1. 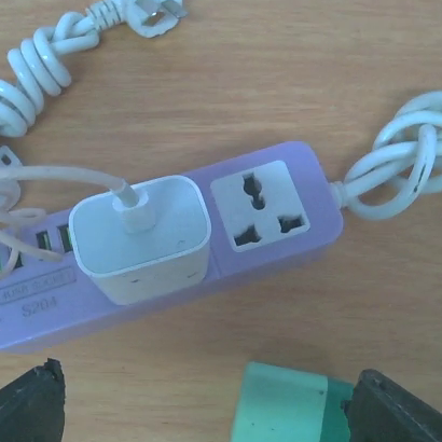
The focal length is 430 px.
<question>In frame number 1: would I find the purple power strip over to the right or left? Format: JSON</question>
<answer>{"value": "left"}</answer>
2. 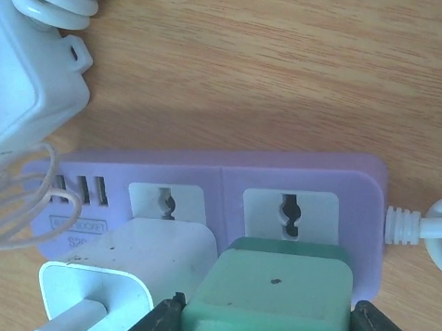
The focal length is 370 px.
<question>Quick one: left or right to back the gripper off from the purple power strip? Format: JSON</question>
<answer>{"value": "left"}</answer>
